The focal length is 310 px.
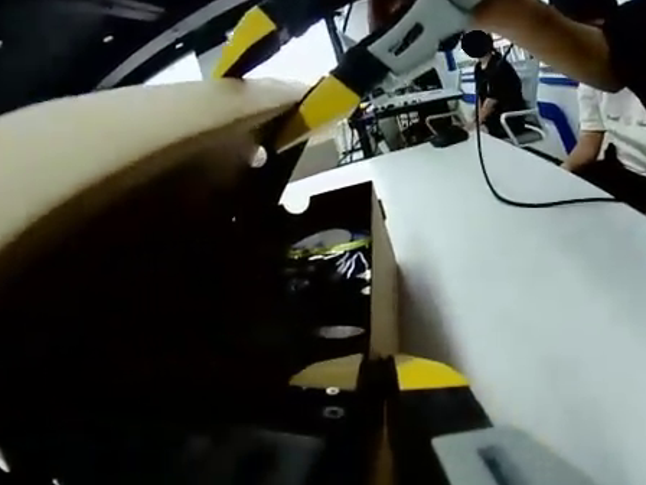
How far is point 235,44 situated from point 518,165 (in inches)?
17.91

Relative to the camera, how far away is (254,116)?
9.8 cm

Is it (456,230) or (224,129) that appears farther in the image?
(456,230)

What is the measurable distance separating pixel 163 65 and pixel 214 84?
5.913 metres

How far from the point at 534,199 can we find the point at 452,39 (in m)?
0.261

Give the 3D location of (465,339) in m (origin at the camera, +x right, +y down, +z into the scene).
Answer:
(0.097, 0.070, 0.188)

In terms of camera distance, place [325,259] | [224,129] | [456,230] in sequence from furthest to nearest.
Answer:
[456,230] > [325,259] > [224,129]

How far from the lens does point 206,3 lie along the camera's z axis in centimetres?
300.4

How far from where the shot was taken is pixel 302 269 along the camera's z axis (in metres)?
0.225

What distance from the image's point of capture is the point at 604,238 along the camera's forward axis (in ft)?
0.637

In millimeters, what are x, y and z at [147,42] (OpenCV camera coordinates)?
(-2776, -2854, 3266)

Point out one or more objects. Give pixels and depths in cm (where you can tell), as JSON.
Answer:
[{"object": "black cable", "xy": [531, 205]}, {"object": "white table", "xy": [565, 306], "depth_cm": 16.5}]

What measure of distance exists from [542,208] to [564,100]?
2.409 m

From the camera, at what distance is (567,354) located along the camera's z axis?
136 millimetres

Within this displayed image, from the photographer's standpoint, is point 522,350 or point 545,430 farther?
point 522,350

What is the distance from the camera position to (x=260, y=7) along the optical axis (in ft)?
0.403

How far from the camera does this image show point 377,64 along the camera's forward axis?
0.130 metres

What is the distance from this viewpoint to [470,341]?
18.5 cm
